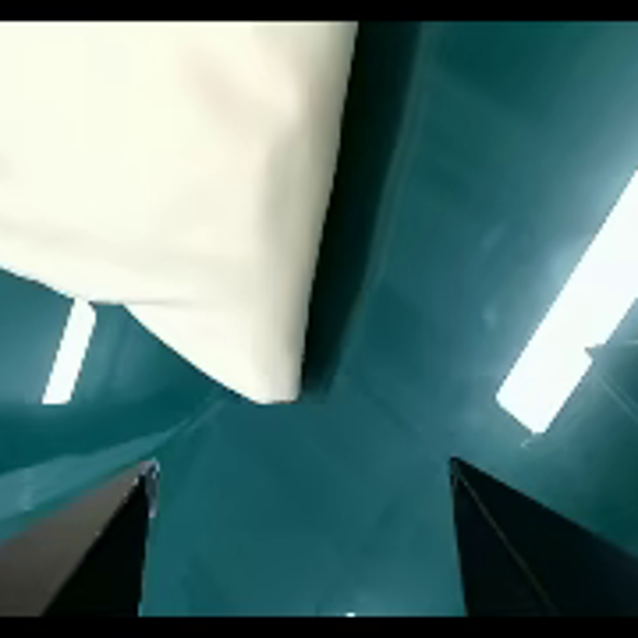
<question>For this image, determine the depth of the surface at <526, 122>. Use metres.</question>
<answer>0.202 m</answer>
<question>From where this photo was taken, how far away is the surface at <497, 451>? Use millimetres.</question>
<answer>217 mm</answer>
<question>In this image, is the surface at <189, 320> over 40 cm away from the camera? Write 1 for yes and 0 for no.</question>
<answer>0</answer>
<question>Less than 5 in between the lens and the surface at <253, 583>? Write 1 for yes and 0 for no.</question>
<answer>0</answer>
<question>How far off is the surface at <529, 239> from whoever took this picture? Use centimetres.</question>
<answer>20.4 cm</answer>
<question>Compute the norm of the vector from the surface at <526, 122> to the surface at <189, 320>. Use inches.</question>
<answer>4.3 in</answer>
